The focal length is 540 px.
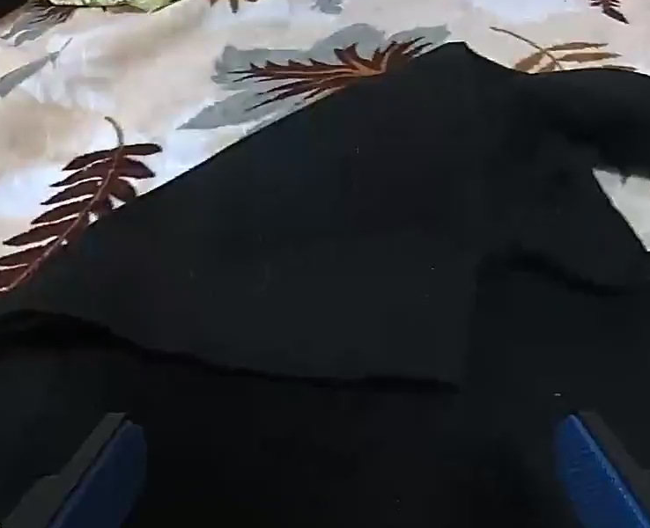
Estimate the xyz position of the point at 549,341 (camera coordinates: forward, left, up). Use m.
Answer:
(0.164, -0.072, -0.025)

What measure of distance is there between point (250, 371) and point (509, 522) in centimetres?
8.6

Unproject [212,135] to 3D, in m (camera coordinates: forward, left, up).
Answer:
(0.281, 0.061, 0.068)

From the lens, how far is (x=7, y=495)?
136mm

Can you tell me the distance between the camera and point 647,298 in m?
0.169

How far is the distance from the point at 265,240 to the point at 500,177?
0.300 feet

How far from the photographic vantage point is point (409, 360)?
0.484 feet

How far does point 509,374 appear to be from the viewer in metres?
0.159

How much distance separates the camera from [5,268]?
0.761 feet

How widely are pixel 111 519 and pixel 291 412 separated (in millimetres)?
69

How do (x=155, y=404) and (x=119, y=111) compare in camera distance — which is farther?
(x=119, y=111)

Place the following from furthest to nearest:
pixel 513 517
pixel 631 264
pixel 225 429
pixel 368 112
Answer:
pixel 368 112
pixel 631 264
pixel 225 429
pixel 513 517

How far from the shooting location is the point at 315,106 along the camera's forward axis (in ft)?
0.768

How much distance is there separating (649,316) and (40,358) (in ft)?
0.691

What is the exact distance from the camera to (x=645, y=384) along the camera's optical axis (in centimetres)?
15.0

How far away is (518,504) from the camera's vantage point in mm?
133

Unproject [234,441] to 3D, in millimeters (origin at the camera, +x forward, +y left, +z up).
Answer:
(149, 26, -51)

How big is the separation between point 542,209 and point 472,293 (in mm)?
64

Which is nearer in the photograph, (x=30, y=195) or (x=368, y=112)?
(x=368, y=112)

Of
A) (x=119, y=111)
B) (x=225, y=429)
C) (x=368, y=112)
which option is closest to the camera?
(x=225, y=429)

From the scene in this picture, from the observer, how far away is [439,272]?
16.0cm

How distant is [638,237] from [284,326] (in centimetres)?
15.1

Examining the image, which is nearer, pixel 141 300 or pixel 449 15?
pixel 141 300
